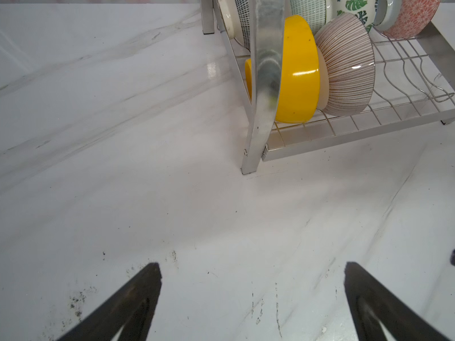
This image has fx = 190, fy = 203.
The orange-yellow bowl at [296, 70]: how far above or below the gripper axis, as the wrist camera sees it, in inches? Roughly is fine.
Move 3 in up.
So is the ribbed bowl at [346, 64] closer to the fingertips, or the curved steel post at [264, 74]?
That's the curved steel post.
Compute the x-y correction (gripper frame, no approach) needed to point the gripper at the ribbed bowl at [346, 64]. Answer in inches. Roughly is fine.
Move 4 in right and 3 in up.
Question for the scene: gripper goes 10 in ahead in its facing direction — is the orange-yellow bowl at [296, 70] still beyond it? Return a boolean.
false
